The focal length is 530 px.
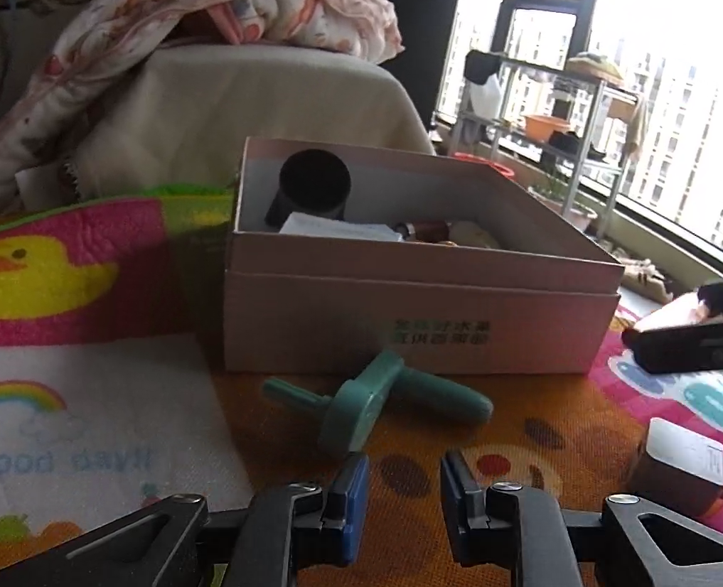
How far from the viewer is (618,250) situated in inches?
84.04

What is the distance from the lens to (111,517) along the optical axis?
15.3cm

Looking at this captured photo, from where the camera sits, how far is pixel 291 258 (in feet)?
0.709

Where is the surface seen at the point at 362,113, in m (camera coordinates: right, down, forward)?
(0.000, -0.173, 0.491)

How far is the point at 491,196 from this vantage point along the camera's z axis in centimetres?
40.3

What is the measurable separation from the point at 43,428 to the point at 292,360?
0.114 metres

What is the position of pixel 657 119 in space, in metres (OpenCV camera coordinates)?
(1.382, -0.862, 2.159)

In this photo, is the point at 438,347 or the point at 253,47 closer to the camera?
the point at 438,347

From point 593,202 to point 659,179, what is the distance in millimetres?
364

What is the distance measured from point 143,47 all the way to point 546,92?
2487mm

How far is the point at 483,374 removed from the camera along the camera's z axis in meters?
0.262

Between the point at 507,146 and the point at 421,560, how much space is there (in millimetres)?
2971

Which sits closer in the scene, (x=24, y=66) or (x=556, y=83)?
(x=24, y=66)

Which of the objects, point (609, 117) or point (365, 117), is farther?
point (609, 117)

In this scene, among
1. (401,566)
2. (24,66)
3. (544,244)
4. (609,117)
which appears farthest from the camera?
(609,117)

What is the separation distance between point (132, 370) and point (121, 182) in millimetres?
252

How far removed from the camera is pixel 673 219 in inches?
83.86

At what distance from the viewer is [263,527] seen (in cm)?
8.1

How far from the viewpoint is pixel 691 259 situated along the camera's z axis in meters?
1.845

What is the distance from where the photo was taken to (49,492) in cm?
15.4

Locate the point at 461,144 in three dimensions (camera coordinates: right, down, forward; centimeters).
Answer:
(54.8, -84.4, 288.5)

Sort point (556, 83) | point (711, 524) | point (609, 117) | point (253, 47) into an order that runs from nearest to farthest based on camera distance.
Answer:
1. point (711, 524)
2. point (253, 47)
3. point (609, 117)
4. point (556, 83)

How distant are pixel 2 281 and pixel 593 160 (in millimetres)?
2238
